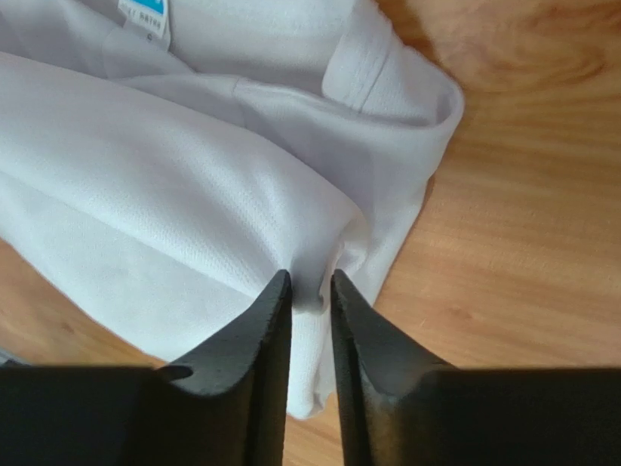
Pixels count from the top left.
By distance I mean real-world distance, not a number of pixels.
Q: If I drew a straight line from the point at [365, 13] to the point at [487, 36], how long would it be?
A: 3.5 centimetres
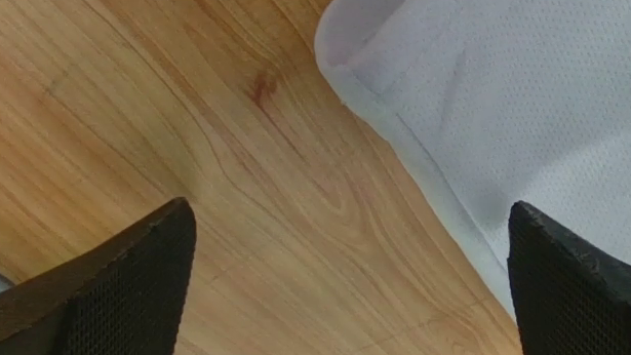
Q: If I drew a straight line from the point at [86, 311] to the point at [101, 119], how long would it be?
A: 6.2 centimetres
